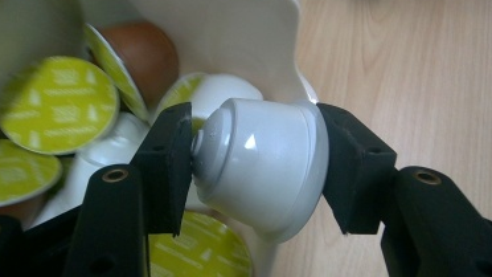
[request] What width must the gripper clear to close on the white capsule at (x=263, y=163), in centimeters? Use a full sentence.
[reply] To grasp the white capsule at (x=263, y=163), the gripper must open about 4.2 centimeters.
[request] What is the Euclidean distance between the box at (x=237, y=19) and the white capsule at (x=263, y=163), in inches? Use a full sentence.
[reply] The direct distance between the box at (x=237, y=19) and the white capsule at (x=263, y=163) works out to 3.0 inches.
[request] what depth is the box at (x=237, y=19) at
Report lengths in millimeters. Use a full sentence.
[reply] Looking through the camera, the box at (x=237, y=19) is about 130 millimeters away.
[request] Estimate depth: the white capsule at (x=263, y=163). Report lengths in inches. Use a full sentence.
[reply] From the viewpoint of this photo, the white capsule at (x=263, y=163) is 3.2 inches away.
